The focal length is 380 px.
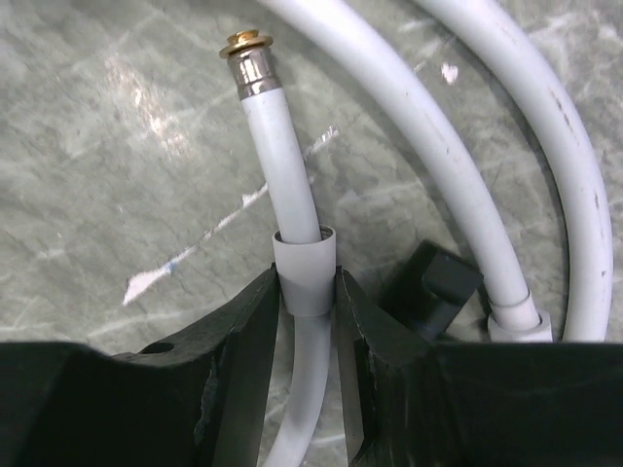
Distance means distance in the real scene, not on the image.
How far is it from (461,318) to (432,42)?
0.358 feet

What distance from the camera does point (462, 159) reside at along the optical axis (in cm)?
12.3

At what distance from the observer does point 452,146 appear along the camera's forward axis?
0.12m

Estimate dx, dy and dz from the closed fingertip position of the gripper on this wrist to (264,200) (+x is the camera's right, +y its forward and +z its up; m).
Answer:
(-0.015, -0.006, 0.030)

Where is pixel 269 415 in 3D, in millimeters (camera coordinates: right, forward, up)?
(-22, 172, -84)

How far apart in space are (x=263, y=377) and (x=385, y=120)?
96 mm

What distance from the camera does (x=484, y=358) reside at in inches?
1.30

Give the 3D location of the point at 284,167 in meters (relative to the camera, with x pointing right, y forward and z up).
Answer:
(-0.011, 0.128, 0.021)

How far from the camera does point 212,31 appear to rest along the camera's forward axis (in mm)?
126

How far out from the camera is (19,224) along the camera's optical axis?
5.58 inches

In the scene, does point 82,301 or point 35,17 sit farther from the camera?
point 82,301

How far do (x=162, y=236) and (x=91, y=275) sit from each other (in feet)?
0.11

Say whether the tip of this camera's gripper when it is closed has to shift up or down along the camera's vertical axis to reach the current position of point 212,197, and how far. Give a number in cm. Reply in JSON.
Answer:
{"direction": "up", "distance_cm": 3.1}

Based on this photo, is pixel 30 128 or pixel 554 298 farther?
pixel 554 298

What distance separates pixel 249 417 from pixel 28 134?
12.3cm

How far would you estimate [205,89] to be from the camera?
0.431 ft

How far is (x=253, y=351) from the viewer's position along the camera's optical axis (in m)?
0.10

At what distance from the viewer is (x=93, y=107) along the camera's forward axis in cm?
13.1

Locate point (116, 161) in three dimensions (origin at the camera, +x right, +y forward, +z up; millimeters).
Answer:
(-73, 137, 25)

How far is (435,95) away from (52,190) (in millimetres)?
143

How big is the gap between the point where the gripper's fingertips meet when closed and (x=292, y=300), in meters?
0.01

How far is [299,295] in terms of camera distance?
140 mm

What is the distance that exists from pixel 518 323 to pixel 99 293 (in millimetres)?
163

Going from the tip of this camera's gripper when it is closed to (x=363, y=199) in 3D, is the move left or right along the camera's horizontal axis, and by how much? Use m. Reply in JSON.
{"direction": "right", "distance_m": 0.022}

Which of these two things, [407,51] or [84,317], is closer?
[407,51]
